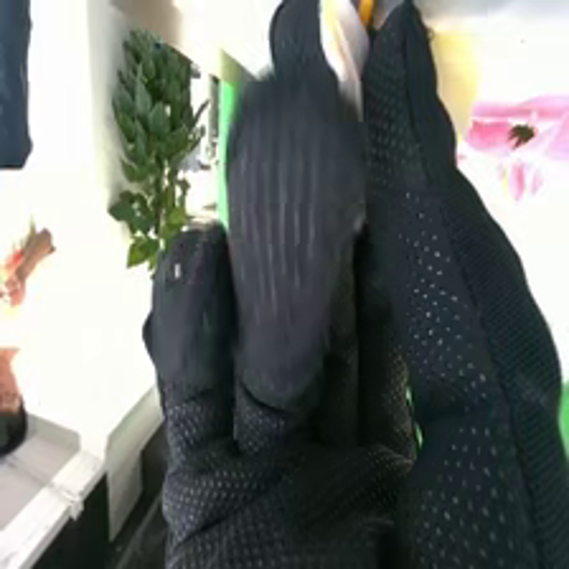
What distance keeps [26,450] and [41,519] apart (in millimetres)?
454

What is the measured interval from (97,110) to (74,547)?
5.948ft

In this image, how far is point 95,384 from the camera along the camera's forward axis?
2.229 metres

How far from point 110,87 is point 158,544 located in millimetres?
1880

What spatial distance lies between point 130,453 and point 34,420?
0.708 m

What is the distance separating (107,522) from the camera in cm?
238.5

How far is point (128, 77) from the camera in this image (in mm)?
1913

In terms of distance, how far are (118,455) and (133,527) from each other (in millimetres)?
419

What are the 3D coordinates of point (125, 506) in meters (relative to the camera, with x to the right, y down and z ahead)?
(-1.449, 1.132, 2.548)

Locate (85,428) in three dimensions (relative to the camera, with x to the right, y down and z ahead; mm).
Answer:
(-1601, 650, 2248)

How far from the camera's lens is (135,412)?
2.584 meters

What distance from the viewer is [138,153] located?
1952 mm

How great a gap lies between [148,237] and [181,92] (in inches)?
25.13

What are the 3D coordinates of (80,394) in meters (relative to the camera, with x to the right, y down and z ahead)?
(-1.612, 0.494, 2.210)

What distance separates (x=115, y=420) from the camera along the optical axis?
2.375m

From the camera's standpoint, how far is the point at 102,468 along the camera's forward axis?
90.65 inches

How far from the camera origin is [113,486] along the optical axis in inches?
94.65

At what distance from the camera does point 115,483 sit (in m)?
2.431
